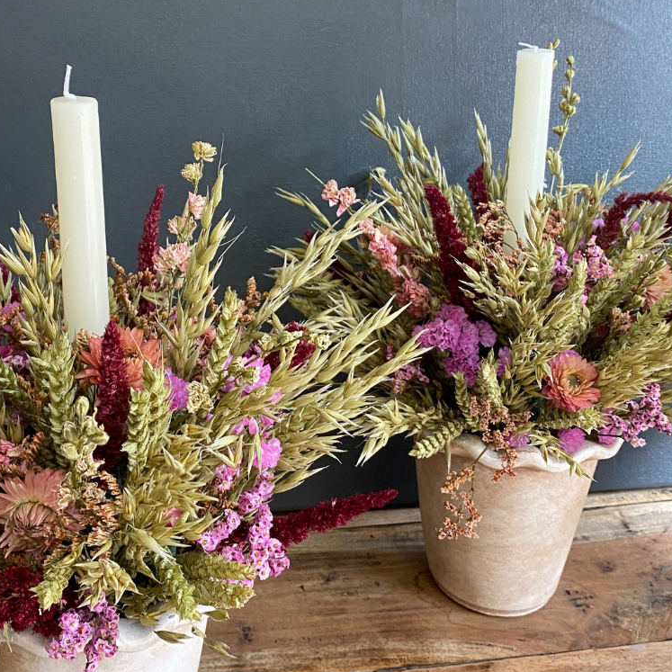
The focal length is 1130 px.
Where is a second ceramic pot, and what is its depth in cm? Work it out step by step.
Location: (506, 525)
Opposite edges: (448, 595), (585, 443)
Size in the image = √((585 - 448)² + (595 - 443)²) = 205 px
Physical size ≈ 13.0 cm
Depth = focal length × physical size / size in the image = 1130 × 13.0 / 205 = 71.7 cm
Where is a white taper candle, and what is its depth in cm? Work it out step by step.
Location: (80, 210)
Opposite edges: (68, 67), (90, 333)
Size in the image = √((90 - 68)² + (333 - 67)²) = 267 px
Physical size ≈ 12.3 cm
Depth = focal length × physical size / size in the image = 1130 × 12.3 / 267 = 52.1 cm
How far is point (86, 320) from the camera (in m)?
0.545
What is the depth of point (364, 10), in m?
0.776
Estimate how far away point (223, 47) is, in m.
0.762
